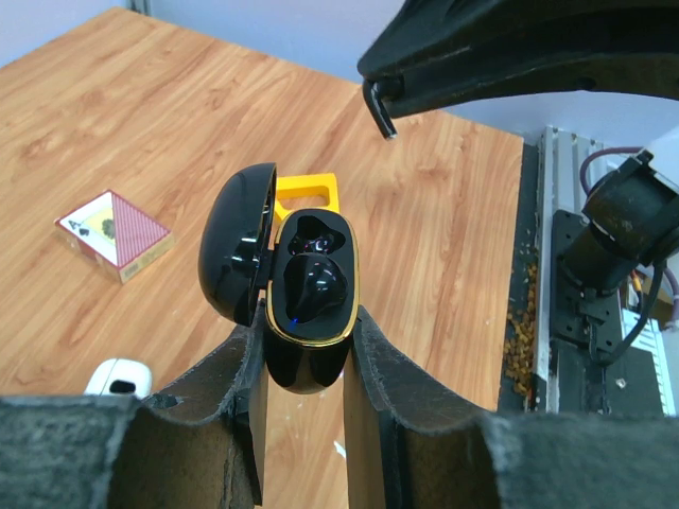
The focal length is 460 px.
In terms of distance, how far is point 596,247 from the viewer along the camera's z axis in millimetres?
480

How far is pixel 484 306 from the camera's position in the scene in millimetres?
479

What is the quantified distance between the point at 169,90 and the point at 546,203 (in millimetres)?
533

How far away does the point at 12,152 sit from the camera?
49.8 centimetres

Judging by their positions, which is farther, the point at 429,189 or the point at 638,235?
the point at 429,189

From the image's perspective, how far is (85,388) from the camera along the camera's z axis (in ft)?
1.14

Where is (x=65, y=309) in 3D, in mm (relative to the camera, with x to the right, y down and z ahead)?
(-242, 48, 389)

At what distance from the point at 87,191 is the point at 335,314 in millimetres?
467

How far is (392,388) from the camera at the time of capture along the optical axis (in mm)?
85

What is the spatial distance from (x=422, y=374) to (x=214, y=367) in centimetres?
4.2

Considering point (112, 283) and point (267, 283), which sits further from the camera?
point (112, 283)

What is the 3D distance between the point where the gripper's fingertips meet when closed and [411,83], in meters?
0.11

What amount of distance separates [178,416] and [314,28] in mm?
783

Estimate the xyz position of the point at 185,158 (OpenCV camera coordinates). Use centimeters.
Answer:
(-18.6, -11.5, 54.2)

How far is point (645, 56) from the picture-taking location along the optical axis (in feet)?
0.50

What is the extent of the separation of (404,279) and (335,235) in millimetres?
359

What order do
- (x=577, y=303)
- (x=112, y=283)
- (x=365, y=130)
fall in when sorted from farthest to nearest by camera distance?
(x=365, y=130) > (x=577, y=303) > (x=112, y=283)

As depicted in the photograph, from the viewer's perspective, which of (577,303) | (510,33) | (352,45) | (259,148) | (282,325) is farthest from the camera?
(352,45)

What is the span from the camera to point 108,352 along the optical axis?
371mm

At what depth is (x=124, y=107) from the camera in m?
0.58

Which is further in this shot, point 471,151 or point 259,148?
point 471,151

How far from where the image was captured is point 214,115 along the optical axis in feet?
2.00

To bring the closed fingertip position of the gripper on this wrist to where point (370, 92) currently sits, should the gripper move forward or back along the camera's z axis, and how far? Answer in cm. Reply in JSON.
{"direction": "forward", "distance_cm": 5.0}

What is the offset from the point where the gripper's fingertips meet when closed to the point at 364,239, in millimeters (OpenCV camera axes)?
(36, -36, 361)

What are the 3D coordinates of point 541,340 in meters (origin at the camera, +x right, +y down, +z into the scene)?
(0.199, 0.086, 0.463)

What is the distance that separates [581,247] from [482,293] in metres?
0.12

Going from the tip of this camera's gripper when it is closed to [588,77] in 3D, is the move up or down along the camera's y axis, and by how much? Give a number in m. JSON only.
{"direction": "up", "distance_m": 0.083}
